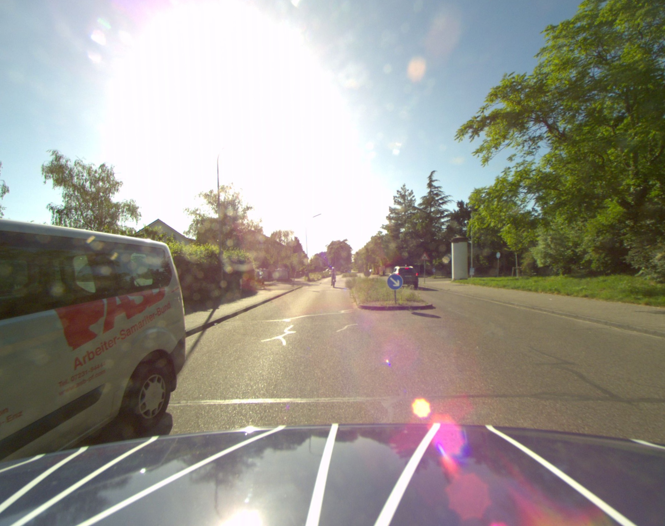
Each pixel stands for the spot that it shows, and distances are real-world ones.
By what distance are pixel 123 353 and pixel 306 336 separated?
4994 millimetres

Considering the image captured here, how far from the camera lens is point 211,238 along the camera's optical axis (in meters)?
39.6

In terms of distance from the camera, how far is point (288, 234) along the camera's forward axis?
4304 centimetres

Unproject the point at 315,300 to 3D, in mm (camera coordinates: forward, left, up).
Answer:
(15859, 880, -2004)

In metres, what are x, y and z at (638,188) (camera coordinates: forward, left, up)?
(13.88, -14.17, 3.42)

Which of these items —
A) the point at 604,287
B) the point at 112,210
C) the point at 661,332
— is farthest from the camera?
the point at 112,210

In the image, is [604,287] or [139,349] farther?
[604,287]

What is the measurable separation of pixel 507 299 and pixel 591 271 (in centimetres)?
543

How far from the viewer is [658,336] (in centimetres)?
651

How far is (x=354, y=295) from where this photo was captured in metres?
17.0

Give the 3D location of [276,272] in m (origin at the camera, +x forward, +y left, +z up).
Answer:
(38.28, 7.09, -1.23)

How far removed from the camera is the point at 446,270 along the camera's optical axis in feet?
218

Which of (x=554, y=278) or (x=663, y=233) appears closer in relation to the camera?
(x=663, y=233)

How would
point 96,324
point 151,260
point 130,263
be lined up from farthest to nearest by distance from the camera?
point 151,260 → point 130,263 → point 96,324

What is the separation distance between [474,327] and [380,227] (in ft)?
185

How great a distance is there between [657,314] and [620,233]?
621 cm

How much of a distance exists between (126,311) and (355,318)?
779 centimetres

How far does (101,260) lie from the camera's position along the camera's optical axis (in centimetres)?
277

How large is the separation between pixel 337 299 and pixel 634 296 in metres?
12.0

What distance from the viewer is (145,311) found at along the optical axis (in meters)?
3.07

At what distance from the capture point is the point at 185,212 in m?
40.5

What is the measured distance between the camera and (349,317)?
10.3 meters

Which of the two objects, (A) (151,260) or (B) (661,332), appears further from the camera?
(B) (661,332)
